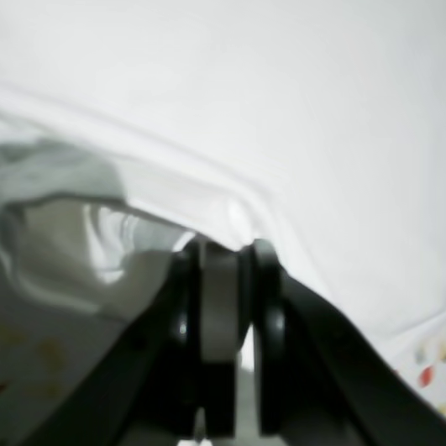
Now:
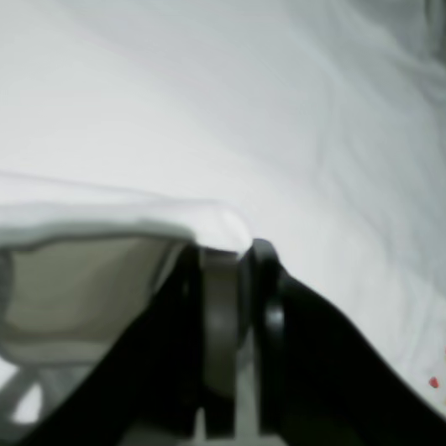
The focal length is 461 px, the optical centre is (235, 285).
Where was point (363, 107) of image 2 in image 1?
out of view
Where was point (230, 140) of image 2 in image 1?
out of view
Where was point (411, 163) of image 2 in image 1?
out of view
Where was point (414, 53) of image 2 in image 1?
out of view
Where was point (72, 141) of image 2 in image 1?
out of view
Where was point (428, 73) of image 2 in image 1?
out of view
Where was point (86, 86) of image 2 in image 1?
out of view
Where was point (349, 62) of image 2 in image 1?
out of view
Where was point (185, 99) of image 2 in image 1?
out of view
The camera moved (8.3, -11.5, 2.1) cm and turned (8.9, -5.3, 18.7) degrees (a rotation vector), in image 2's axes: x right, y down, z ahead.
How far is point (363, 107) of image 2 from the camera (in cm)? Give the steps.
In image 1: out of view, so can't triangulate
Depth by eye: about 34.3 cm
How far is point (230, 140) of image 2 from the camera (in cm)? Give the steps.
In image 1: out of view, so can't triangulate
Depth by eye: about 28.2 cm
